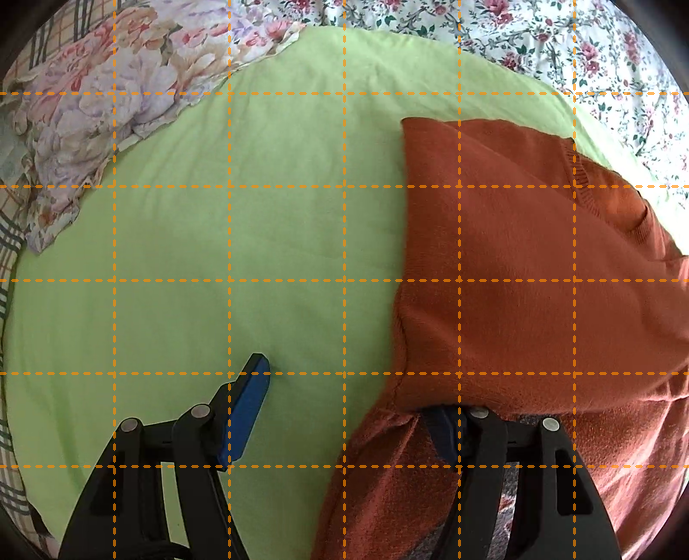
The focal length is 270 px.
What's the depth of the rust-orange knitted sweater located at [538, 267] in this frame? Measured from the camera, the rust-orange knitted sweater located at [538, 267] is 11.6 cm away.
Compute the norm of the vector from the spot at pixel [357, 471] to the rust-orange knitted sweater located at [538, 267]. Measured point to point, the spot at pixel [357, 471] and the rust-orange knitted sweater located at [538, 267] are 13.8 cm apart.
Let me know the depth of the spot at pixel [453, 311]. From where the picture was taken, the spot at pixel [453, 311] is about 11.5 cm away.
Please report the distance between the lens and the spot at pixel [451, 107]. The distance from the camera to the spot at pixel [451, 107] comes out to 19.0 cm.
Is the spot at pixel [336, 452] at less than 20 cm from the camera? Yes.
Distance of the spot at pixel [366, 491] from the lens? The camera sees the spot at pixel [366, 491] at a depth of 9.3 cm.
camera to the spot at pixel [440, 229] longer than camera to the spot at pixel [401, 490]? Yes.
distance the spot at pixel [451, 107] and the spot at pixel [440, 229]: A straight line from the spot at pixel [451, 107] to the spot at pixel [440, 229] would be 15.8 cm long.
